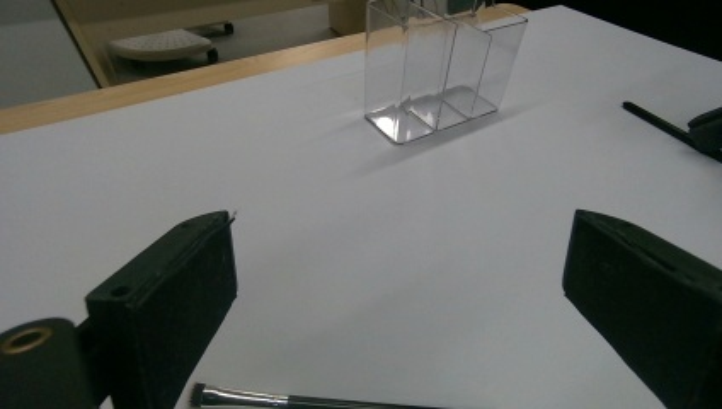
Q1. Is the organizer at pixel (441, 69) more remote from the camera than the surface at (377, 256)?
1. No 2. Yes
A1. 2. Yes

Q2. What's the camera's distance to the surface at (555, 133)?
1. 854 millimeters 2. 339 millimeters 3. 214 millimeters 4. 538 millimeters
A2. 2. 339 millimeters

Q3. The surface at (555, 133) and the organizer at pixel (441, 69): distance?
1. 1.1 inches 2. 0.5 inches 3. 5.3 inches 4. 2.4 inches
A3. 3. 5.3 inches

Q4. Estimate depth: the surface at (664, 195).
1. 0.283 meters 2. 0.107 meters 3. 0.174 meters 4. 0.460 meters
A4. 1. 0.283 meters

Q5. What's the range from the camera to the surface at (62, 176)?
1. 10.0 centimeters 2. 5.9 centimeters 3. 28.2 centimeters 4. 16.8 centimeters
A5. 3. 28.2 centimeters

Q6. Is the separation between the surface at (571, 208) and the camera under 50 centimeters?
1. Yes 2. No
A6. 1. Yes

